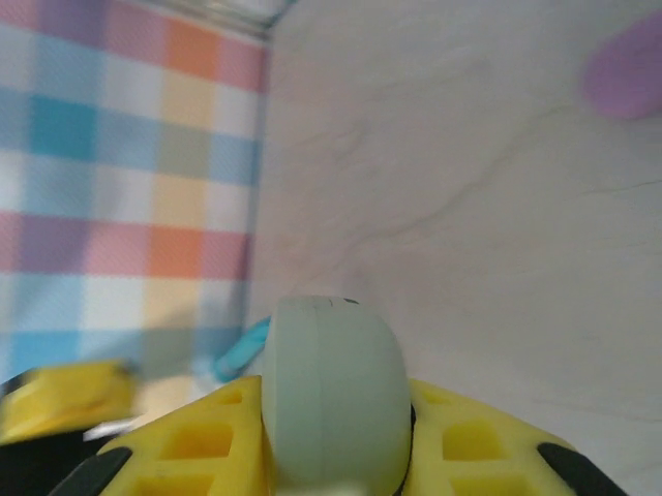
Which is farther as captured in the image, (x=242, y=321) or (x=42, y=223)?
(x=242, y=321)

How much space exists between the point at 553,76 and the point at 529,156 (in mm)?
50

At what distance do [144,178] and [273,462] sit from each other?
2.251 feet

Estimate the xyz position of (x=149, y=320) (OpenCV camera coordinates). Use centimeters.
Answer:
(-29.7, 12.0, 68.0)

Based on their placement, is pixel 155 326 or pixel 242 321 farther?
pixel 242 321

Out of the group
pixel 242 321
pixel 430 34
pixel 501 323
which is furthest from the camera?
pixel 242 321

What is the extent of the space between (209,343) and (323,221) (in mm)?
377

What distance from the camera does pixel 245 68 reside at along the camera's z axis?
29.33 inches

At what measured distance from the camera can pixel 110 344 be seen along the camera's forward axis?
65.1 cm

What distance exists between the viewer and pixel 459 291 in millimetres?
306

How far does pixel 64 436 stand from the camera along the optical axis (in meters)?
0.209

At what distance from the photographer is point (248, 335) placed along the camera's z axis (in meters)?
0.602

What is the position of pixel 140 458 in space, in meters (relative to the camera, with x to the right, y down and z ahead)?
(-0.028, 0.031, 0.060)

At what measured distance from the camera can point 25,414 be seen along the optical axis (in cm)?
16.7

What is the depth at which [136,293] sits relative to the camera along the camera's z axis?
0.668m

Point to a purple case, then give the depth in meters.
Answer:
[626, 67], 0.195 meters

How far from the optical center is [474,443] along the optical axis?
0.069 meters

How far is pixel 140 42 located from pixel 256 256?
15.55 inches
